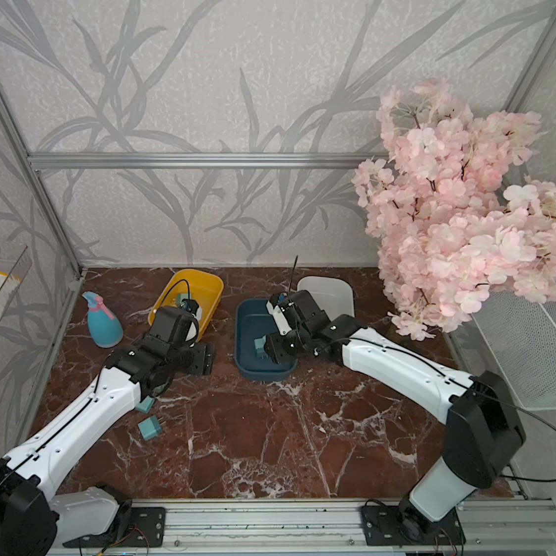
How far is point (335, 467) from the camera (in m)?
0.829
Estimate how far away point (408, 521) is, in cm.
65.5
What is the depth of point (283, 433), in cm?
88.0
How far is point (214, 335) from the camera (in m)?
1.064
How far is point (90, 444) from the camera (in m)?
0.487
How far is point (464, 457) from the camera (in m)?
0.464
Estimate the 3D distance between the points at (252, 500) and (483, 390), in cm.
53.1
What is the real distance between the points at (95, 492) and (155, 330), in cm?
30.8
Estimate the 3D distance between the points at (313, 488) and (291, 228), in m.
0.735
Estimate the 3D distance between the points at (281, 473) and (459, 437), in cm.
46.3
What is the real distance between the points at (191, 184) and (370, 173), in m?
0.511
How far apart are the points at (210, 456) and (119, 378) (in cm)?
41.7
